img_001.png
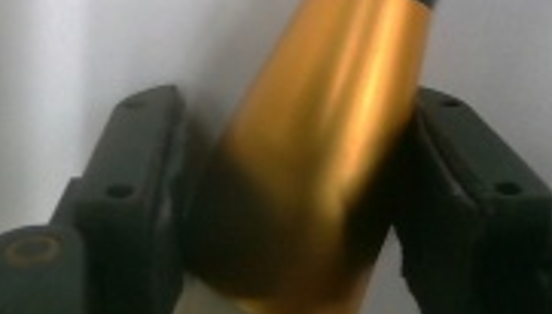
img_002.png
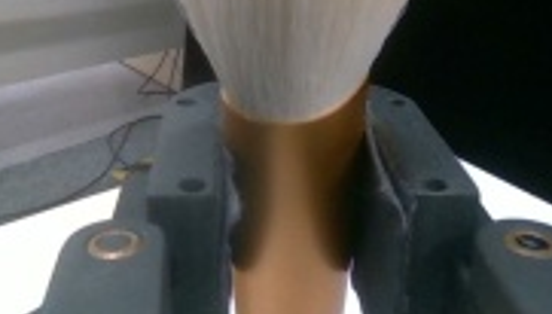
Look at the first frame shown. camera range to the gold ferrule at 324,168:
79 mm
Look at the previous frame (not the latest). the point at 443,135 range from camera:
81 mm
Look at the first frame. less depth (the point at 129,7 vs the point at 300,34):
the point at 300,34
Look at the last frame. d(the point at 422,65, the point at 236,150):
1358 mm
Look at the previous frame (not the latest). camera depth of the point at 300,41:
80 mm
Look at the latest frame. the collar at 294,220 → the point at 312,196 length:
4 mm
